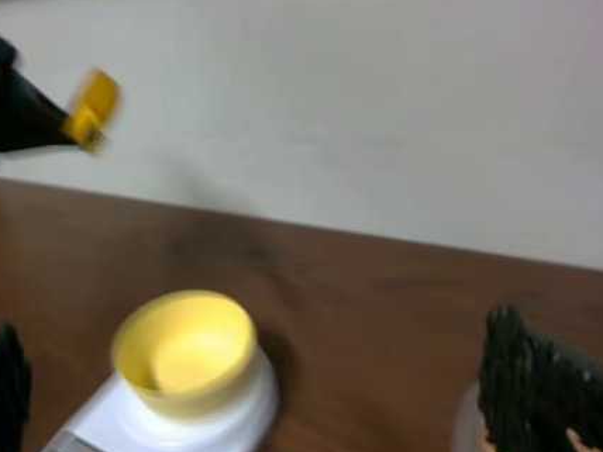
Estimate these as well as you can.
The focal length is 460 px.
Operator: If you swept your gaze across the photo from one side edge to the other, which edge, right or left, should you start from to reach the scale at (113, 430) as early as possible?
Robot: left
Operator: If this photo were rotated a quarter turn clockwise, which part would the pale-yellow bowl at (185, 340) end up in, top or bottom?
Robot: top
